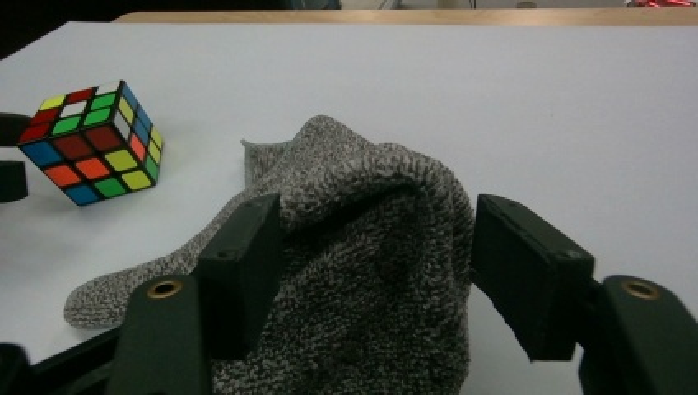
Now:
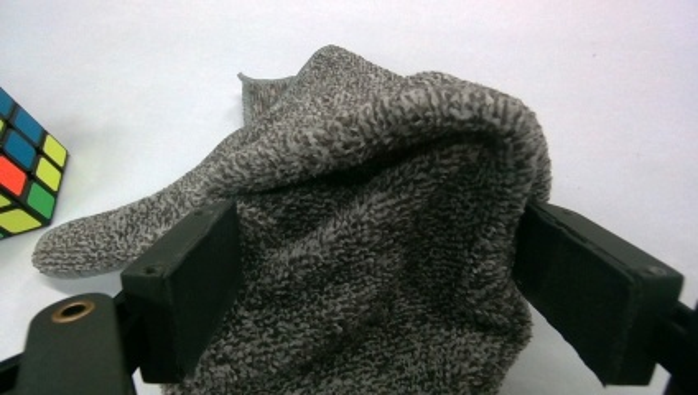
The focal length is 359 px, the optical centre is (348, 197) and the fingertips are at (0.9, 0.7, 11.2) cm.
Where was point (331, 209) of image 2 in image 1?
[309, 260]
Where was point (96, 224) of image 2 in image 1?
[118, 282]
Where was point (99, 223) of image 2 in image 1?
[121, 281]
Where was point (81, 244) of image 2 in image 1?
[106, 301]
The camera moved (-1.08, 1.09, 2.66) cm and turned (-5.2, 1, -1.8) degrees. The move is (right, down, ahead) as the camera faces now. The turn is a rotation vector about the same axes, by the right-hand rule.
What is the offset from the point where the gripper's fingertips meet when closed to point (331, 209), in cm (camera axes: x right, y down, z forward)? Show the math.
Same point in image 1: (309, 260)
Lens distortion: small
Corrected for the turn = (309, 260) rotated by (5.2, -1, 1.8) degrees = (302, 226)
Parallax in x = 302 - 331 = -29 px
Pixels from centre = 302 - 348 = -46 px
Depth = (focal length * move right - pixels from centre * move ahead) / parallax = (359 * (-1.08) - (-46) * 2.66) / (-29) = (-387.72 - (-122.36)) / (-29) = -265.36 / (-29) = 9.2 cm
Right of the camera = (x - centre x) * depth / focal length = (331 - 348) * 9.2 / 359 = -0.4 cm
Down from the camera = (y - centre y) * depth / focal length = (209 - 197) * 9.2 / 359 = 0.3 cm
From the fingertips = (right, down, depth) - fingertips = (-0.4, 0.3, 9.2) - (0.9, 0.7, 11.2) = (-1.3, -0.4, -2.0) cm
Between the fingers? yes
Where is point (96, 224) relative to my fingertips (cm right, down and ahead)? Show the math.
Same point in image 1: (118, 282)
Lens distortion: small
Corrected for the turn = (118, 282) rotated by (5.2, -1, 1.8) degrees = (111, 242)
Parallax in y = 242 - 224 = 18 px
Pixels from centre = 242 - 197 = 45 px
Depth = (focal length * move down - pixels from centre * move ahead) / parallax = (359 * 1.09 - 45 * 2.66) / 18 = (391.31 - 119.7) / 18 = 271.61 / 18 = 15.1 cm
Right of the camera = (x - centre x) * depth / focal length = (96 - 348) * 15.1 / 359 = -10.6 cm
Down from the camera = (y - centre y) * depth / focal length = (224 - 197) * 15.1 / 359 = 1.1 cm
From the fingertips = (right, down, depth) - fingertips = (-10.6, 1.1, 15.1) - (0.9, 0.7, 11.2) = (-11.5, 0.4, 3.9) cm
Between the fingers? no
